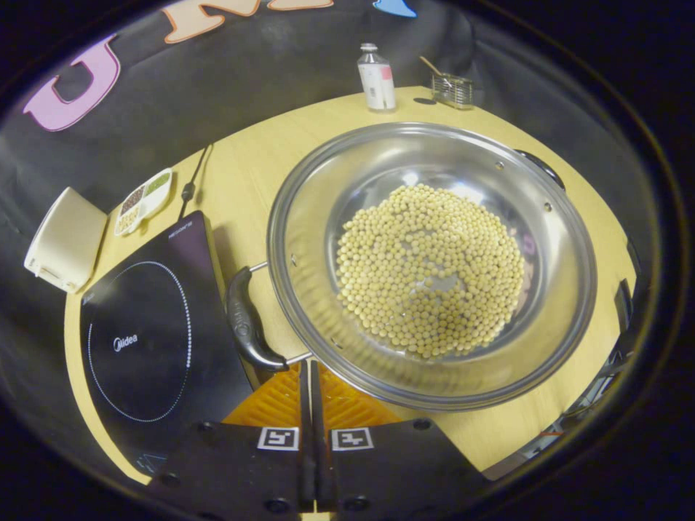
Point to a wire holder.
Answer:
(452, 89)

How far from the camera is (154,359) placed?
0.456 feet

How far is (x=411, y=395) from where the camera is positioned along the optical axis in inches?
4.38

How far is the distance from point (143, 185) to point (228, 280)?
0.395 meters

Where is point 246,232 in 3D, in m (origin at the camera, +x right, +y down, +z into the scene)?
(-0.117, -0.038, 0.253)

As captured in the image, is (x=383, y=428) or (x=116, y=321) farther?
(x=116, y=321)

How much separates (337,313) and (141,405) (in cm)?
22.6

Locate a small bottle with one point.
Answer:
[376,78]

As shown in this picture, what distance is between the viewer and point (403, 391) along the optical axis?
4.45 inches

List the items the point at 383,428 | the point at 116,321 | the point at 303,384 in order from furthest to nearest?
the point at 116,321, the point at 303,384, the point at 383,428

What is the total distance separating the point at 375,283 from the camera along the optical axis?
8.14 inches

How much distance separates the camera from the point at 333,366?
0.122 m

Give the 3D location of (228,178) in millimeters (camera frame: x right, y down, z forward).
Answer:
(-184, -151, 316)

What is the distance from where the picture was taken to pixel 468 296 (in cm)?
19.2

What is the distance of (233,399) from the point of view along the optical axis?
126mm

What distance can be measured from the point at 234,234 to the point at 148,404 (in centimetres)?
24.0

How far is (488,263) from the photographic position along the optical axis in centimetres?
20.2

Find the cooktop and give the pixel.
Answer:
[155, 327]

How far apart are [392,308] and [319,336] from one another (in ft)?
0.273

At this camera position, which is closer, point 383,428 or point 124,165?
point 383,428
